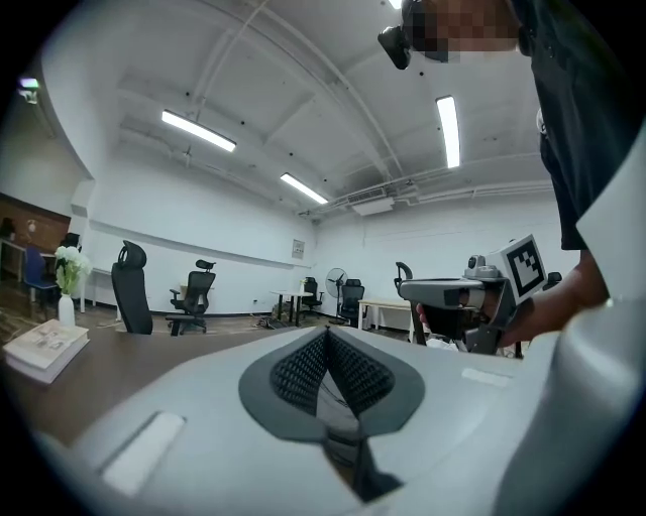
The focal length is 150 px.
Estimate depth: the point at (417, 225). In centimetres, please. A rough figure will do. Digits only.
315
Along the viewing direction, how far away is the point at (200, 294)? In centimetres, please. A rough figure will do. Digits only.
197
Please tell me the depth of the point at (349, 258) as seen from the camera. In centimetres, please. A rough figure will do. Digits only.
412
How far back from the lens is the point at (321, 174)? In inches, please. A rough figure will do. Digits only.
133
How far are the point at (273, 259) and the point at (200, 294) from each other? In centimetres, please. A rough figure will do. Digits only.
208
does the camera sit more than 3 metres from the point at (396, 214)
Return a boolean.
true
